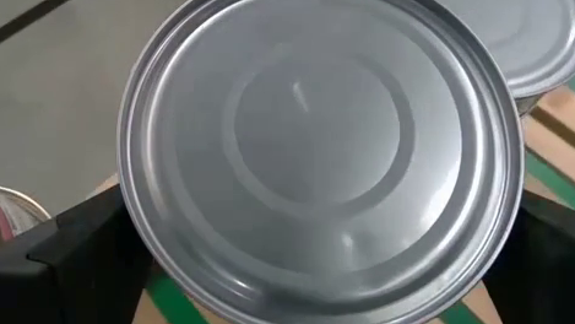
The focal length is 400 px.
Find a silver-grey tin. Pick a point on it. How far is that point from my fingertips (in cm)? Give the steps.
Where the fingertips would meet: pixel (312, 189), depth ≈ 11.0 cm
Silver-grey tin: pixel (323, 166), depth ≈ 8.2 cm
Ahead = object depth - fingertip depth = 8.2 - 11.0 = -2.8 cm
Right of the fingertips ≈ 0.0 cm
Down from the fingertips ≈ -1.0 cm
Distance = sqrt(ahead^2 + right^2 + down^2) = sqrt((-2.8)^2 + 0.0^2 + (-1.0)^2) = 3.0 cm
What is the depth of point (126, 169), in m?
0.081
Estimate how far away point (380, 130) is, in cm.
8.4
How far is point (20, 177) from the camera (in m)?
1.290
